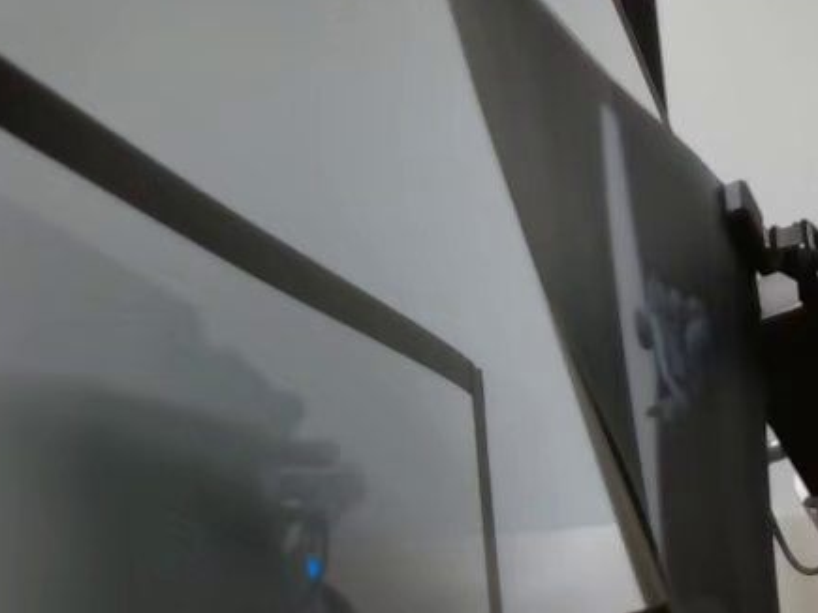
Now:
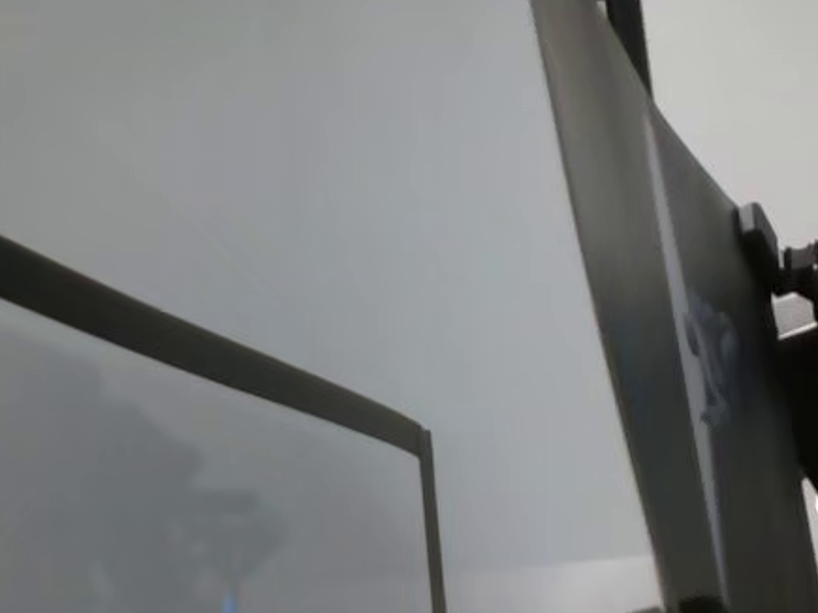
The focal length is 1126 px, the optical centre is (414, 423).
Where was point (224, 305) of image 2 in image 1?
[303, 222]
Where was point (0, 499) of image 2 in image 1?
[102, 403]
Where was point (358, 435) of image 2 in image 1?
[420, 370]
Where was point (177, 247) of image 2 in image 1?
[261, 156]
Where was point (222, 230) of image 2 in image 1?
[301, 143]
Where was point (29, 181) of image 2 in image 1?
[126, 68]
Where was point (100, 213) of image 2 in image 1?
[191, 111]
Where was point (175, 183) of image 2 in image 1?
[259, 88]
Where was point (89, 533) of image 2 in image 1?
[183, 446]
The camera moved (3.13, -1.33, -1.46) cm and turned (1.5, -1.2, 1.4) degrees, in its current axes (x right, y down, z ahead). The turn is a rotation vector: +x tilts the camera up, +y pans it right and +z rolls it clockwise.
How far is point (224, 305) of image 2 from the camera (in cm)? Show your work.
In image 1: (303, 222)
Lens distortion: small
With the camera's turn undone = (303, 222) rotated by (-1.5, 1.2, -1.4) degrees = (323, 255)
Shift in x = 323 - 224 = 99 px
Pixels from centre = 323 - 414 = -91 px
Depth = (focal length * move right - pixels from centre * move ahead) / shift = (1126 * 3.13 - (-91) * (-1.46)) / 99 = (3524.38 - 132.86) / 99 = 3391.52 / 99 = 34.3 cm
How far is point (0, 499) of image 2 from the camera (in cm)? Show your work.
In image 1: (102, 403)
Lens distortion: small
With the camera's turn undone = (102, 403) rotated by (-1.5, 1.2, -1.4) degrees = (127, 440)
Shift in x = 127 - 0 = 127 px
Pixels from centre = 127 - 414 = -287 px
Depth = (focal length * move right - pixels from centre * move ahead) / shift = (1126 * 3.13 - (-287) * (-1.46)) / 127 = (3524.38 - 419.02) / 127 = 3105.36 / 127 = 24.5 cm
